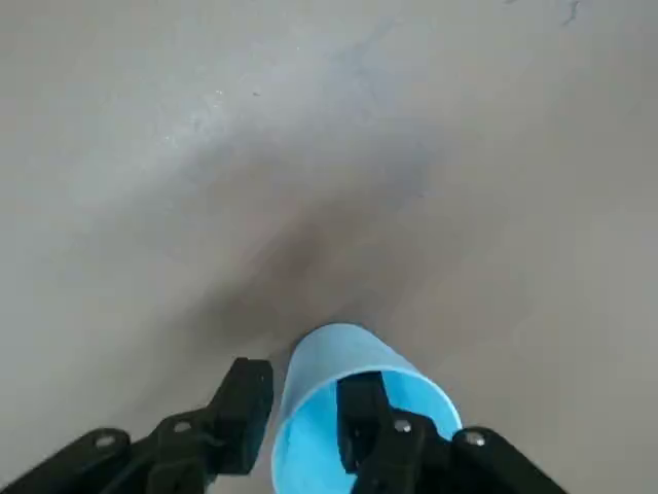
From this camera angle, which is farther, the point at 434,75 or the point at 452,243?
the point at 452,243

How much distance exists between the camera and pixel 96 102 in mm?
184

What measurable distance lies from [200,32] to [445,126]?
131 mm

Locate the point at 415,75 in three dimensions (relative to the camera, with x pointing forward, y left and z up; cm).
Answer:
(20.6, -4.4, 9.2)

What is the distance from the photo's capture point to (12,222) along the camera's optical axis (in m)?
0.19

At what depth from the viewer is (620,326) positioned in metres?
0.27

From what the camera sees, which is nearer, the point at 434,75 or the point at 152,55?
the point at 152,55

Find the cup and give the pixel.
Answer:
[339, 359]

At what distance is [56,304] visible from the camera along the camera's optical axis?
201 millimetres

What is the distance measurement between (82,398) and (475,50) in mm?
281

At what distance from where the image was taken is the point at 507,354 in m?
0.25

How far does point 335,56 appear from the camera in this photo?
19.8cm

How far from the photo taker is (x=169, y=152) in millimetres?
194

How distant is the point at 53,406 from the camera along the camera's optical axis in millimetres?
212

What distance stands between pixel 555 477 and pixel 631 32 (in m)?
0.29

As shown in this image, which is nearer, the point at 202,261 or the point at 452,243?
the point at 202,261

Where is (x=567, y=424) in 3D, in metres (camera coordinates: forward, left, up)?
(0.276, -0.165, -0.121)

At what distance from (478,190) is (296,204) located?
0.10 meters
